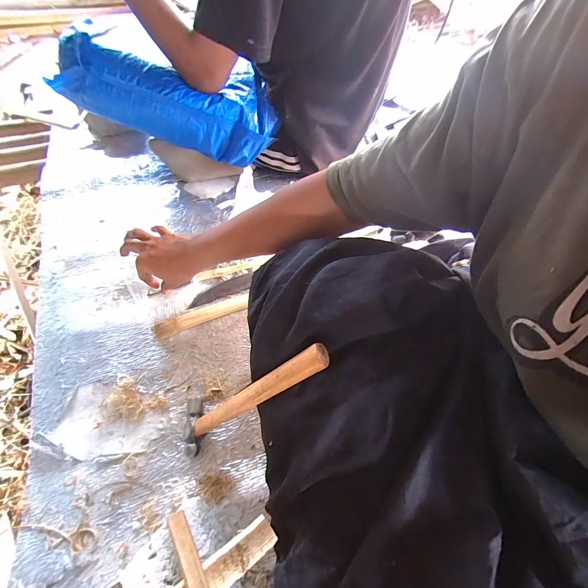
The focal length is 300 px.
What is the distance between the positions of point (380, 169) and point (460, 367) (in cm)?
20.7

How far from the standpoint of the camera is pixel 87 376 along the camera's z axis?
0.465 metres

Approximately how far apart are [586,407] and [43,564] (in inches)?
23.18

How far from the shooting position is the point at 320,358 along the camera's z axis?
271mm

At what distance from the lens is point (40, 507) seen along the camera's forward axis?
383 millimetres

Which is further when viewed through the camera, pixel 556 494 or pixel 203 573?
pixel 203 573

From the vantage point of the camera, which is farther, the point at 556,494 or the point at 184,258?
the point at 184,258

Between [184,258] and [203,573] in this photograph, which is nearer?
[203,573]

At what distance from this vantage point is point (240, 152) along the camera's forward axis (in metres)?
0.616

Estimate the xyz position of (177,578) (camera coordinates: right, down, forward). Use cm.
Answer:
(-10.8, 26.5, 27.0)

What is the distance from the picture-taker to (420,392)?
28.8cm

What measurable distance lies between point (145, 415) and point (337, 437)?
11.88 inches

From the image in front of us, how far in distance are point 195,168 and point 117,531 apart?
666 mm

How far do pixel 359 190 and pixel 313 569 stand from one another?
1.273ft

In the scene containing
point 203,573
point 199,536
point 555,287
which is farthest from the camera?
point 199,536

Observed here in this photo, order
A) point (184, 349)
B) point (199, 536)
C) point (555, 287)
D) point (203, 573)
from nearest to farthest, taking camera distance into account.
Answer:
point (555, 287) < point (203, 573) < point (199, 536) < point (184, 349)

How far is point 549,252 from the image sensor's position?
0.207 meters

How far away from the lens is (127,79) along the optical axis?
51.4 cm

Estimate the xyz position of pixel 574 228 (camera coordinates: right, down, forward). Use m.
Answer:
(0.180, -0.042, 0.193)

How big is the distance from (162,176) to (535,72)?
718 millimetres

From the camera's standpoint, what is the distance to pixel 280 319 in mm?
302

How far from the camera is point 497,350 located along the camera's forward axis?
277mm

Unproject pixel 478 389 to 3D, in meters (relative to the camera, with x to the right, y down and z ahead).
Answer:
(0.173, 0.089, 0.277)
